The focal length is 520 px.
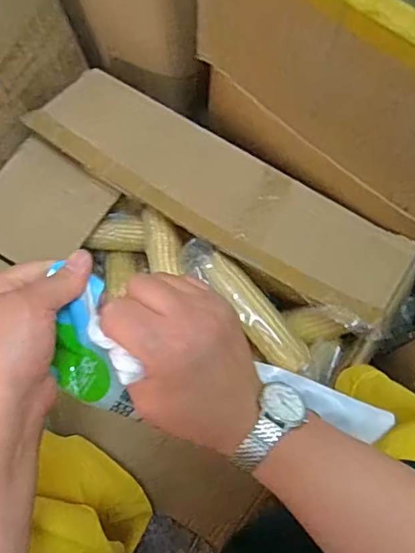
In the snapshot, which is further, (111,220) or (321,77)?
(111,220)

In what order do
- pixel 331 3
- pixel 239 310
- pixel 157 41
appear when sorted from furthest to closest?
pixel 157 41 > pixel 239 310 > pixel 331 3

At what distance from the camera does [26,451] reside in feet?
0.97

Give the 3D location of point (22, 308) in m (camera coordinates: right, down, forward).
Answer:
(-0.101, 0.019, 0.288)

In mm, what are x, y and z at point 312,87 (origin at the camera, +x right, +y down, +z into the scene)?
(117, -205, 609)

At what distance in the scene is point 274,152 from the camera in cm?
74.8

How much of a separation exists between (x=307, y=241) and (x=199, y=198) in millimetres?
162

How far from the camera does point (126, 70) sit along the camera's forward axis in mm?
880

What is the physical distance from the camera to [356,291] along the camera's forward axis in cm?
69.3

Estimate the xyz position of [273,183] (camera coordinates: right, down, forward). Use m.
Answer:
(0.090, -0.122, 0.731)

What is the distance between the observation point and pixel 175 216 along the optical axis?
69.5 cm

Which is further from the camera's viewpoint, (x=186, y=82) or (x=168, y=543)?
(x=186, y=82)

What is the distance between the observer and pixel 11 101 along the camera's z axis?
0.74 m

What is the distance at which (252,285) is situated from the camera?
69.2 centimetres

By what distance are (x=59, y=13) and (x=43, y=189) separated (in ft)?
0.77

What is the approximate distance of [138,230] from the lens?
777 millimetres

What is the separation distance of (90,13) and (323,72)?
0.47 m

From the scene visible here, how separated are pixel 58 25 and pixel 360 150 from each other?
1.472 feet

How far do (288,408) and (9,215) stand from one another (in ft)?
1.85

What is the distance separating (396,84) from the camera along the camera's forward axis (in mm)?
529

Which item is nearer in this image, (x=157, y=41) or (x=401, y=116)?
(x=401, y=116)

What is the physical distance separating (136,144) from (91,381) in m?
0.49

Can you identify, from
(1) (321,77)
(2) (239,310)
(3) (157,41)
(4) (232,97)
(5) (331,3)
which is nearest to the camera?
(5) (331,3)
